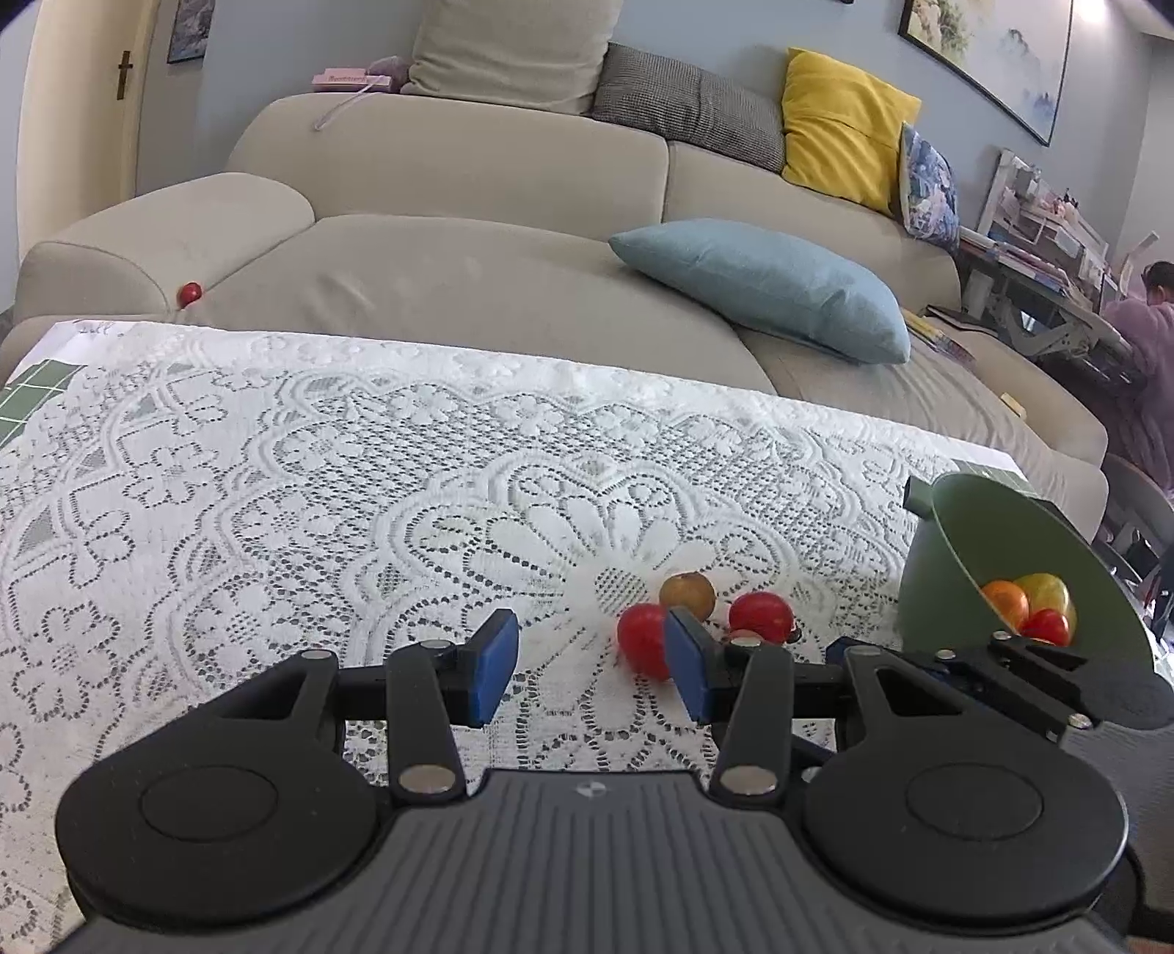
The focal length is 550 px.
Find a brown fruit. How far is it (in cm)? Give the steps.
Pixel: (690, 591)
Edge pixels: (664, 583), (715, 603)
Apparent size = sqrt((715 - 664)^2 + (603 - 583)^2) = 55 px
Real size ≈ 2.7 cm
Distance from the camera = focal length * real size / apparent size = 550 * 2.7 / 55 = 27.0 cm
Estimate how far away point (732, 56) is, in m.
1.04
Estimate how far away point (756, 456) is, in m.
0.42
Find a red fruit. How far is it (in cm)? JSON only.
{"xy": [1049, 624], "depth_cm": 22.2}
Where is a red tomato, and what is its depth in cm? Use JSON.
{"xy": [764, 614], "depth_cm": 24.5}
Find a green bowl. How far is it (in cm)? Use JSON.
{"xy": [980, 531], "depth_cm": 31.1}
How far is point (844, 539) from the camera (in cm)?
35.6
